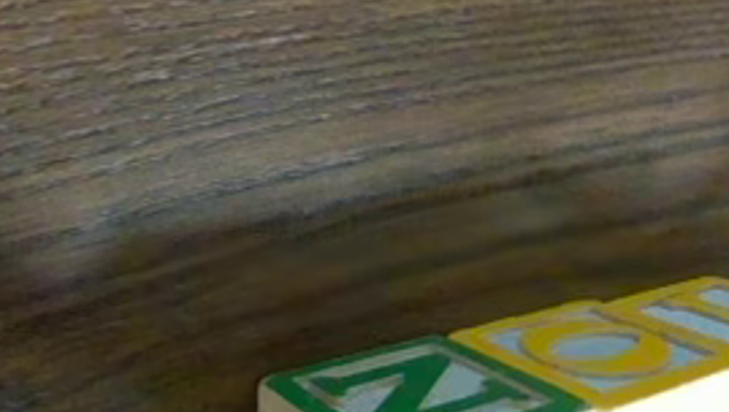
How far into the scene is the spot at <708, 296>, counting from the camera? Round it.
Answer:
The spot at <708, 296> sits about 14 cm away.
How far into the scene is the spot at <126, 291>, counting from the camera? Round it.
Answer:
The spot at <126, 291> sits about 10 cm away.
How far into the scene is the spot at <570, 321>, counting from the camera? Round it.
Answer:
The spot at <570, 321> sits about 13 cm away.
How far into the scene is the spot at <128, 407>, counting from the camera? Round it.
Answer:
The spot at <128, 407> sits about 10 cm away.
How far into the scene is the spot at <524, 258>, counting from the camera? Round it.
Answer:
The spot at <524, 258> sits about 13 cm away.
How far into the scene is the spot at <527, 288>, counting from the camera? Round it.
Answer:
The spot at <527, 288> sits about 14 cm away.
